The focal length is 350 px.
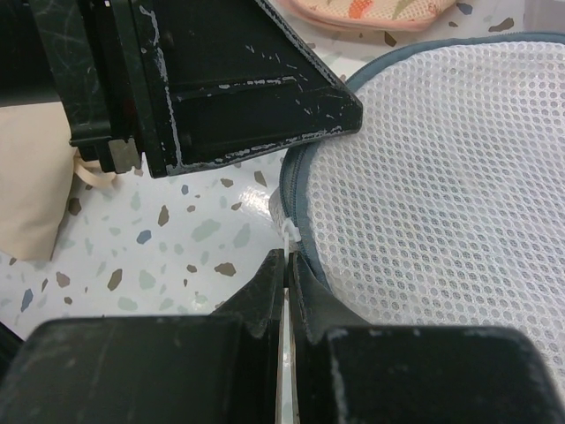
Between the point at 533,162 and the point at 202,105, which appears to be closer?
the point at 202,105

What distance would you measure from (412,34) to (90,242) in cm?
34.8

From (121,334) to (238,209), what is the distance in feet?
0.865

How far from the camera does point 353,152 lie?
14.7 cm

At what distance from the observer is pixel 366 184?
0.142 metres

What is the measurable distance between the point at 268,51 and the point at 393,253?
0.086 meters

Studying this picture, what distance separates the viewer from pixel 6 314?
0.334 m

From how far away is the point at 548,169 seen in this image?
14.5 centimetres

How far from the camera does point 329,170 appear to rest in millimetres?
143

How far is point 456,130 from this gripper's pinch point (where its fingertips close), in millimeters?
94

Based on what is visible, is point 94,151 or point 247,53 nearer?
point 94,151

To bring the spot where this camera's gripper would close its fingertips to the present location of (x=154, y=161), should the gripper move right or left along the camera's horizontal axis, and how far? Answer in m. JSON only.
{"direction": "left", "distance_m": 0.039}

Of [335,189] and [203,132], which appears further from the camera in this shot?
[335,189]

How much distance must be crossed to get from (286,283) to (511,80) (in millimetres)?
134

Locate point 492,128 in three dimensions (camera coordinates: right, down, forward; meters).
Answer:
(0.090, -0.039, 0.152)

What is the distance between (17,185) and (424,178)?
35.9cm

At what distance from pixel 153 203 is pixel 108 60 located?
24.0 cm

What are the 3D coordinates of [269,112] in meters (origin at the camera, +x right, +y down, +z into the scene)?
(-0.007, -0.038, 0.125)

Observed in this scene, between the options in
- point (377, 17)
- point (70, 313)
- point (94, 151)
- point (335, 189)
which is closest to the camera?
point (94, 151)

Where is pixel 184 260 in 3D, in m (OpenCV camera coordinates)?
(-0.089, 0.036, 0.296)

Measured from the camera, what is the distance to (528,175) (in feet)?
0.471

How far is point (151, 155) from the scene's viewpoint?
4.08 inches

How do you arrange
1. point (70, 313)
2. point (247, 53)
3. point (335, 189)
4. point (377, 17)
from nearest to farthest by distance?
1. point (247, 53)
2. point (335, 189)
3. point (377, 17)
4. point (70, 313)

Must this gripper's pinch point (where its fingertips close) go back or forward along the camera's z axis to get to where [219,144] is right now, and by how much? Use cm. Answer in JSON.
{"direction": "back", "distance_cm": 3.2}

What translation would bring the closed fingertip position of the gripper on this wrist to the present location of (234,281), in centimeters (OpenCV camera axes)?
(-4.3, 3.3, 12.9)

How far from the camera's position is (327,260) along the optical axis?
13.1 cm

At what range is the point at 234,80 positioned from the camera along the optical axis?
0.114 m
